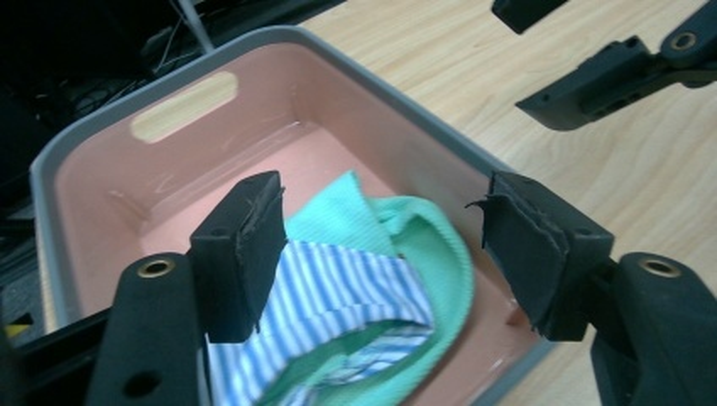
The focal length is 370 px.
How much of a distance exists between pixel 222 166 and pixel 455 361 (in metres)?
0.232

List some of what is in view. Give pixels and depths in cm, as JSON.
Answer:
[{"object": "striped cloth", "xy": [339, 291], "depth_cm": 20.8}]

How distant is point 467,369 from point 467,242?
0.071 m

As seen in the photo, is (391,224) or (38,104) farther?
(38,104)

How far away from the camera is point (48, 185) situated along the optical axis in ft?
0.697

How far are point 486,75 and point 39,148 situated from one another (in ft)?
4.644

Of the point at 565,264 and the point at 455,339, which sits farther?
the point at 455,339

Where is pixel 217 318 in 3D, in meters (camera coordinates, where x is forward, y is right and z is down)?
(0.079, -0.031, 0.025)

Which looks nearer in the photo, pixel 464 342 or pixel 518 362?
pixel 518 362

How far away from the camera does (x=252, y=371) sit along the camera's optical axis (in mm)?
176

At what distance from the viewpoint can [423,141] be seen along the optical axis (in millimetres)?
202

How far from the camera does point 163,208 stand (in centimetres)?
29.3

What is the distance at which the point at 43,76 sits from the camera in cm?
150.2

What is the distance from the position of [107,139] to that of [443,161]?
0.736 feet

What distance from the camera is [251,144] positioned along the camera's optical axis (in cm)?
31.5

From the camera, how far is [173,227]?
11.14 inches

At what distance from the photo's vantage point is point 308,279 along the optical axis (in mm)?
214

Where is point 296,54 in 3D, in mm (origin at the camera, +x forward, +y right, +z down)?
(276, -47, -112)
